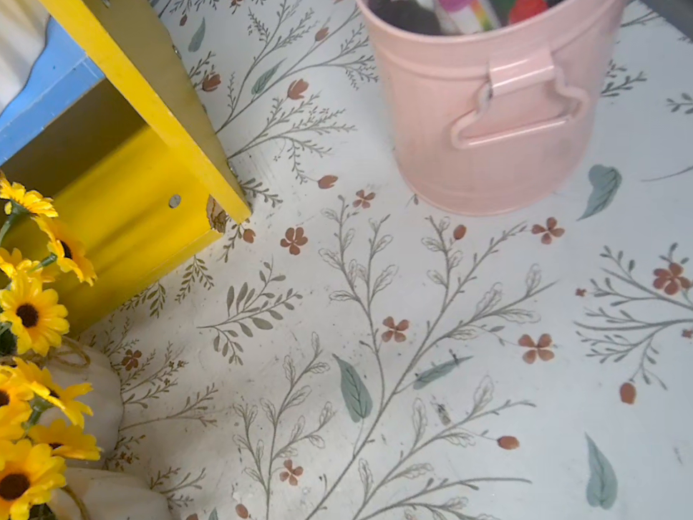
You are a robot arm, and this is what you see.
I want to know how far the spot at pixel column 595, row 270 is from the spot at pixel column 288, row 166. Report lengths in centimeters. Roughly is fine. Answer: Close to 17 centimeters.
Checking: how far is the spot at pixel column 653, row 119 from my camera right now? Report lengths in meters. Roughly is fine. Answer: About 0.27 meters.
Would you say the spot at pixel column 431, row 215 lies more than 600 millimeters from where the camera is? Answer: No.
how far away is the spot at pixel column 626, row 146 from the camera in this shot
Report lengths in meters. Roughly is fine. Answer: It's 0.27 meters away.
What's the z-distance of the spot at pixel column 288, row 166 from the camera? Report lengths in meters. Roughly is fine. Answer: I'd estimate 0.32 meters.
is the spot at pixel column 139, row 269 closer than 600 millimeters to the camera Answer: Yes.
